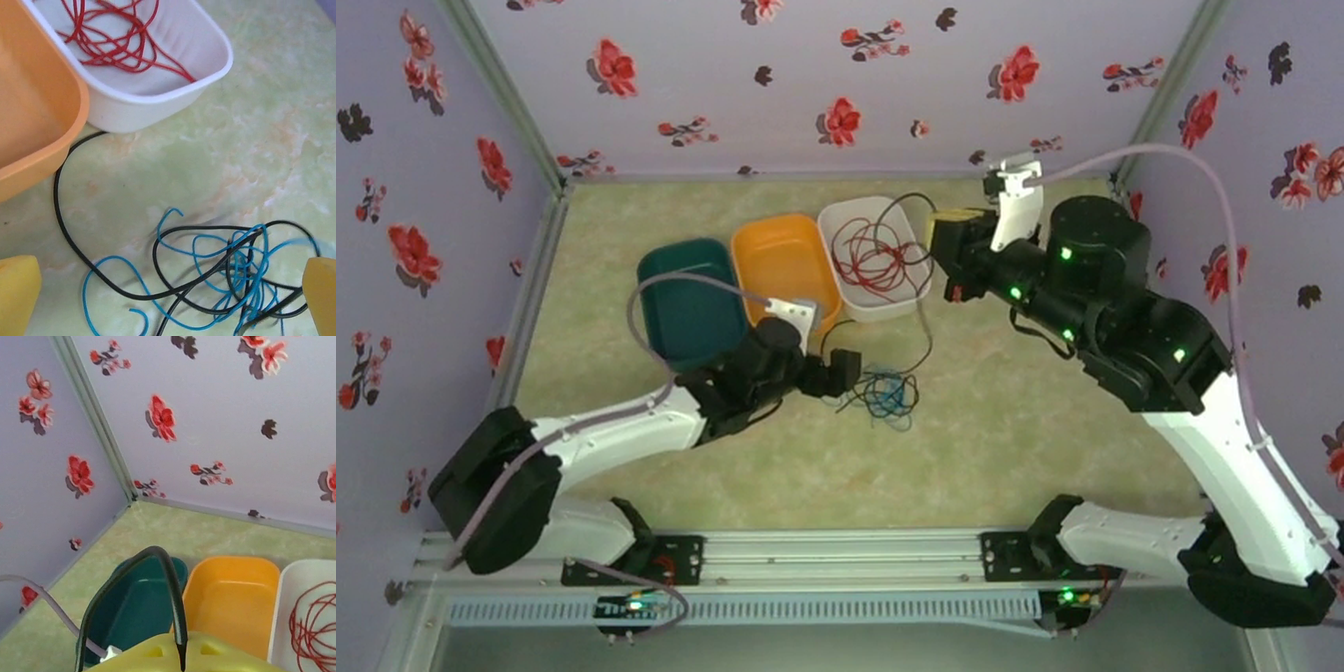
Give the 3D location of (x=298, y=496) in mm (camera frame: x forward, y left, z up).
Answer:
(723, -278, 16)

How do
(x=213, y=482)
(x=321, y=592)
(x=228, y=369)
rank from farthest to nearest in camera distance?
1. (x=213, y=482)
2. (x=228, y=369)
3. (x=321, y=592)

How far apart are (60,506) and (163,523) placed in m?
0.272

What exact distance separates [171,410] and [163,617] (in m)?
0.447

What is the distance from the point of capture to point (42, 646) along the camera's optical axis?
27.18 inches

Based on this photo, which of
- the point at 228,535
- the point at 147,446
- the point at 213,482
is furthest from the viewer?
the point at 147,446

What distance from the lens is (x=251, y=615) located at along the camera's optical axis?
599 mm

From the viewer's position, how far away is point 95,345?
2.597ft

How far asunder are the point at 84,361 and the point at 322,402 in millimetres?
565

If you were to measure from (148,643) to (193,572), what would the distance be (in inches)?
22.13

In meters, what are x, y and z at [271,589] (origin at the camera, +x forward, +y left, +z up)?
(0.619, -0.190, -0.158)

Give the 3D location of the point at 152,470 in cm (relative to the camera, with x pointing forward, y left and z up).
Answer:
(95.7, 4.2, 9.1)

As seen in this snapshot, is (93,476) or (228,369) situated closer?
(228,369)

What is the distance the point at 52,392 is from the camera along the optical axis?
2.727ft

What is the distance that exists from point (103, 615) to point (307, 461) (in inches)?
19.51

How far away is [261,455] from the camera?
715mm

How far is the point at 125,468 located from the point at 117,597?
432 mm

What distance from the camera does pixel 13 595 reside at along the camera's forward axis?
0.831 metres

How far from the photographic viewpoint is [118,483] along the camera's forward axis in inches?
40.99

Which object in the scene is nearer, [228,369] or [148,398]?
[228,369]

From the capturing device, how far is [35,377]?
0.796 metres

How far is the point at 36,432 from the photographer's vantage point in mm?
817
